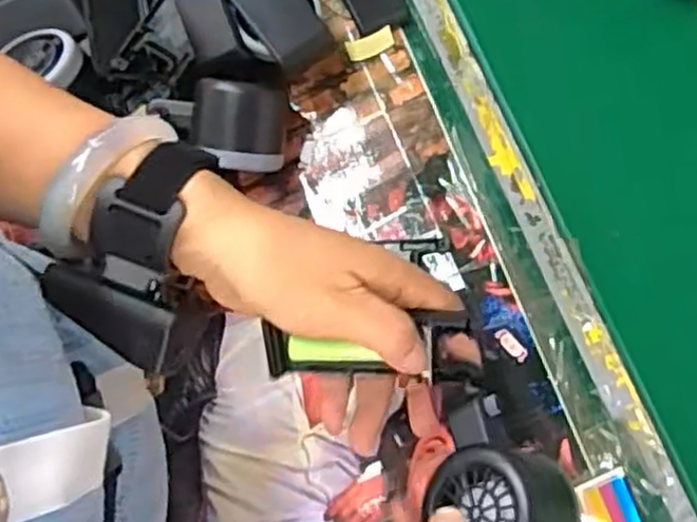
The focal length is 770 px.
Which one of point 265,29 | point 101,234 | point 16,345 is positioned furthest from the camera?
point 265,29

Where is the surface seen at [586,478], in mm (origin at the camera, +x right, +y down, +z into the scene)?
(150, 136, 480)

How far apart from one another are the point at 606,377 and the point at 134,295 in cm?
29.7

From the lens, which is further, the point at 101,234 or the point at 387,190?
the point at 387,190

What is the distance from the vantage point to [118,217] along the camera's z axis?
1.124ft

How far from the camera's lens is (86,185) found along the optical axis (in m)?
0.34

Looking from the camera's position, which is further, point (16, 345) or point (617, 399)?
point (617, 399)

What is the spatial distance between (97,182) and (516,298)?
0.27 metres

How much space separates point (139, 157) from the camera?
348 millimetres

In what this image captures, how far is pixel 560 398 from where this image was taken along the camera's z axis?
0.49 meters

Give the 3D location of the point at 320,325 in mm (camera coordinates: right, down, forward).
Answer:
(-10, 27, 338)

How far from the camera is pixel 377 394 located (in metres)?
0.52

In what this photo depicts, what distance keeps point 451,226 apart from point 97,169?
244 millimetres

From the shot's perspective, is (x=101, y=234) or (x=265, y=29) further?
(x=265, y=29)

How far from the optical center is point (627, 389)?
492 millimetres

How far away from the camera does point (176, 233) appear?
1.129ft

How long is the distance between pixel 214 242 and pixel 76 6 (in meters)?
0.27

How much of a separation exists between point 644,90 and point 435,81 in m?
0.27

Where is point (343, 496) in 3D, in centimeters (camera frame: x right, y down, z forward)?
(0.0, 14.7, 50.7)

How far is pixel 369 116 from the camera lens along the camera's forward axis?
532 mm

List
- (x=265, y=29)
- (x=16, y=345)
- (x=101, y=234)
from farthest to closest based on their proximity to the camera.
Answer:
1. (x=265, y=29)
2. (x=101, y=234)
3. (x=16, y=345)

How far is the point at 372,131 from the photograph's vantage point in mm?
531

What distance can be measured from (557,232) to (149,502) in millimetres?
291
